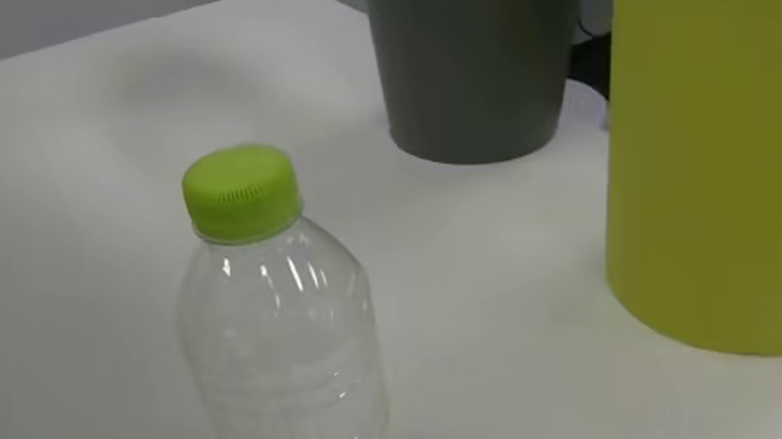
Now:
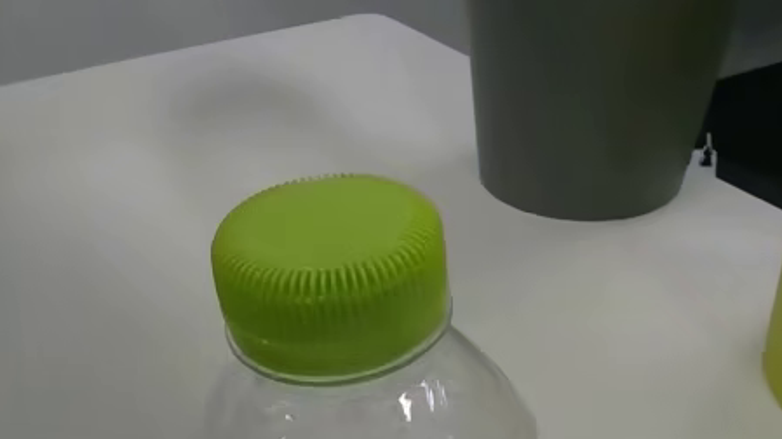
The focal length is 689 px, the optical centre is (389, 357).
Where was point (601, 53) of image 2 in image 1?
[470, 26]
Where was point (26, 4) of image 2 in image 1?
out of view
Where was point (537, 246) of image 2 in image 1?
[434, 188]
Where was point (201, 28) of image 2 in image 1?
[128, 2]
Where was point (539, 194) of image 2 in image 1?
[434, 145]
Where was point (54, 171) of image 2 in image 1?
[13, 149]
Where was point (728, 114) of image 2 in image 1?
hidden
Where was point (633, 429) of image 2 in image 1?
[500, 319]
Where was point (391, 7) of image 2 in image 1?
out of view
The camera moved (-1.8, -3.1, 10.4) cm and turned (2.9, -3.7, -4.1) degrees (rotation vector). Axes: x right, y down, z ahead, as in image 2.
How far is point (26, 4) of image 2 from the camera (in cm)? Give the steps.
Same point in image 1: out of view, so can't triangulate
Depth by eye ~ 147.4 cm
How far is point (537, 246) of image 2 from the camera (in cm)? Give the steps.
Same point in image 1: (434, 188)
Lens distortion: small
Without the rotation = (434, 188) rotated by (-2.9, 3.7, 4.1) degrees = (489, 229)
Disparity in x = 489 - 537 = -48 px
Pixels from centre = 489 - 389 = 100 px
Depth = (focal length * move right - pixels from centre * move ahead) / disparity = (689 * (-1.8) - 100 * 10.4) / (-48) = (-1240.2 - 1040) / (-48) = -2280.2 / (-48) = 47.5 cm
